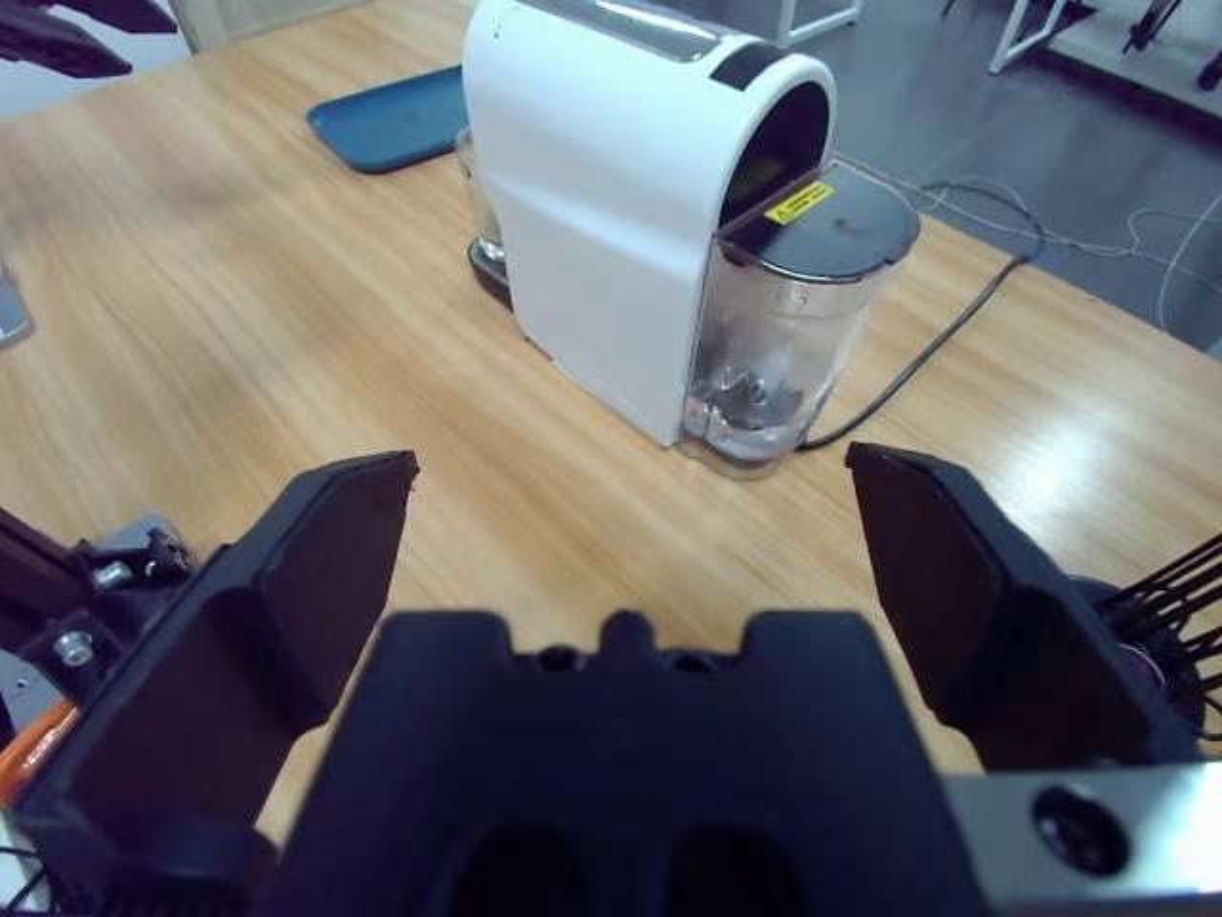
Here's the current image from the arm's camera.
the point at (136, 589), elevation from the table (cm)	2.8
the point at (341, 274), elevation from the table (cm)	0.0
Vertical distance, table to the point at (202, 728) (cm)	24.8
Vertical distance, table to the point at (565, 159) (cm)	16.3
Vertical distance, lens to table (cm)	32.2
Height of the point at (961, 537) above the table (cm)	25.1
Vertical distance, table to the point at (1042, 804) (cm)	27.0
